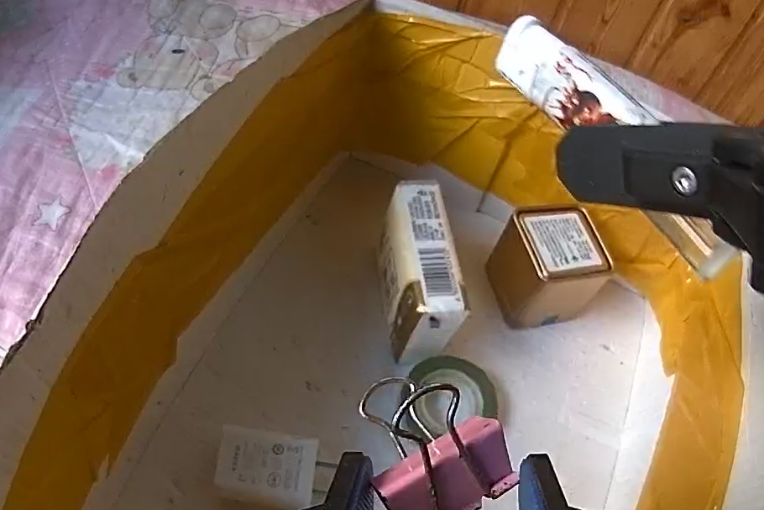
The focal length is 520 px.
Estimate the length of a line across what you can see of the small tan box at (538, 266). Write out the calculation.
Physical size ≈ 6.4 cm
Opposite edges: (492, 286), (600, 241)
Apparent size = √((600 − 492)² + (286 − 241)²) = 117 px
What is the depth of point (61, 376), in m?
0.13
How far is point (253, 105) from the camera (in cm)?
18.4
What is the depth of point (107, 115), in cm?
28.9
